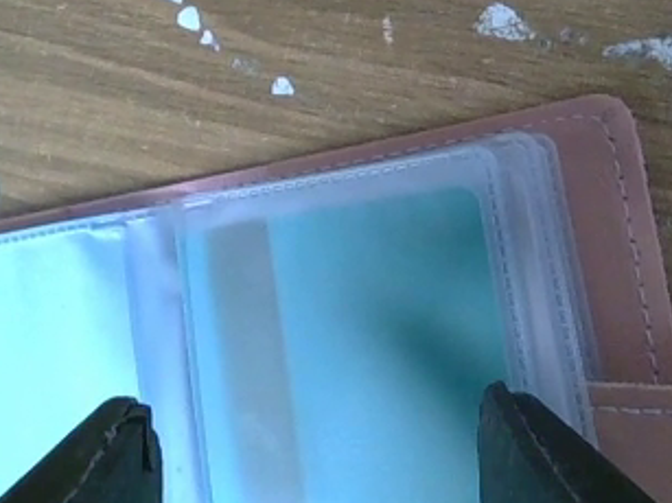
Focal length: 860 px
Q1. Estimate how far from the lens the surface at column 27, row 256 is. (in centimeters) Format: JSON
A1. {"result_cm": 15.4}

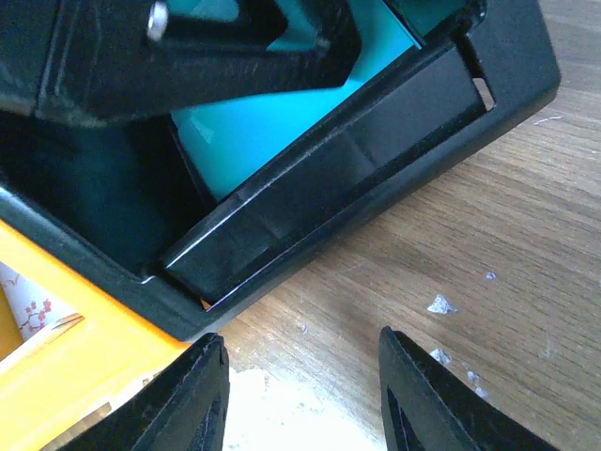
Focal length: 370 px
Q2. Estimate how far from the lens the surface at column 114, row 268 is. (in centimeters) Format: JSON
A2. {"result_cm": 9.2}

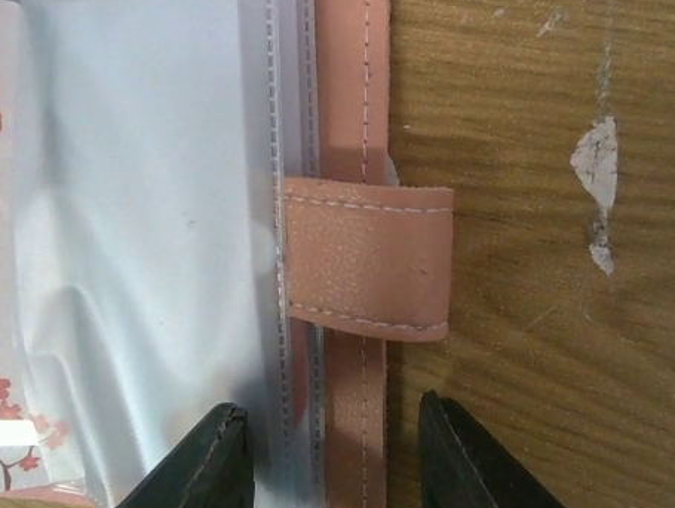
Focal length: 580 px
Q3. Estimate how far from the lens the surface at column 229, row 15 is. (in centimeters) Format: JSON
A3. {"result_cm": 7.9}

